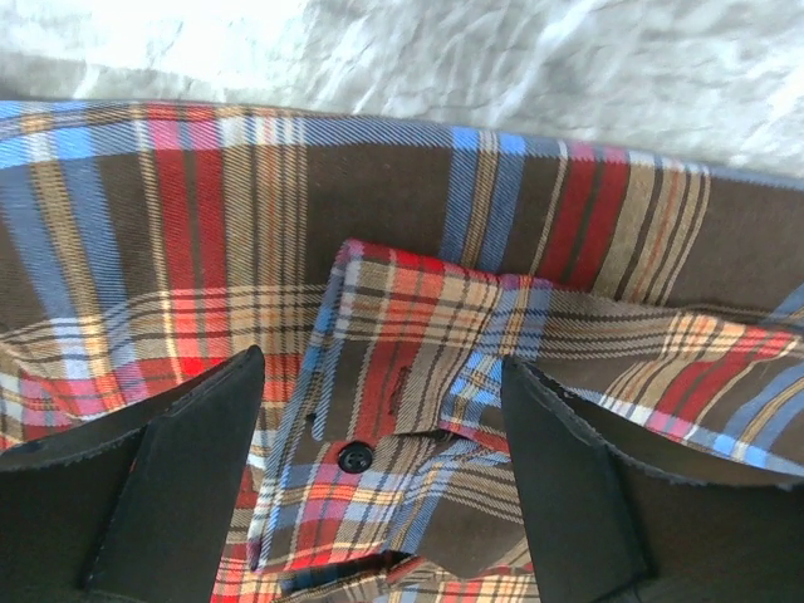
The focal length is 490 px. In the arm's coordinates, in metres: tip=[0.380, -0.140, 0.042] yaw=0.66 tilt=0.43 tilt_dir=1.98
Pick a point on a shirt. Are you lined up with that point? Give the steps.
Shirt: pixel (392, 256)
Where the gripper would land: (380, 357)
Gap right in the image ≈ 0.004 m
Gap up in the image ≈ 0.031 m
Image right, in the arm's axes = (cos(yaw), sin(yaw)) = (cos(0.66), sin(0.66)) = (0.790, 0.613)
Image up, in the arm's axes = (-sin(yaw), cos(yaw)) = (-0.613, 0.790)
Move = gap right × image right + gap up × image up = 0.004 × (0.790, 0.613) + 0.031 × (-0.613, 0.790) = (-0.016, 0.027) m
Goal = tip + move = (0.380, -0.140) + (-0.016, 0.027) = (0.364, -0.113) m
Length of the move = √((-0.016)² + 0.027²) = 0.031 m
Lined up (within 0.02 m)? 0.031 ≥ 0.02, so no
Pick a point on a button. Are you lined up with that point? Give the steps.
Button: pixel (356, 457)
Where the gripper would land: (380, 357)
Gap right in the image ≈ -0.008 m
Gap up in the image ≈ -0.040 m
Image right, in the arm's axes = (cos(yaw), sin(yaw)) = (cos(0.66), sin(0.66)) = (0.790, 0.613)
Image up, in the arm's axes = (-sin(yaw), cos(yaw)) = (-0.613, 0.790)
Move = gap right × image right + gap up × image up = -0.008 × (0.790, 0.613) + (-0.040) × (-0.613, 0.790) = (0.018, -0.037) m
Goal = tip + move = (0.380, -0.140) + (0.018, -0.037) = (0.398, -0.177) m
Length of the move = √(0.018² + (-0.037)²) = 0.041 m
Lined up (within 0.02 m)? 0.041 ≥ 0.02, so no
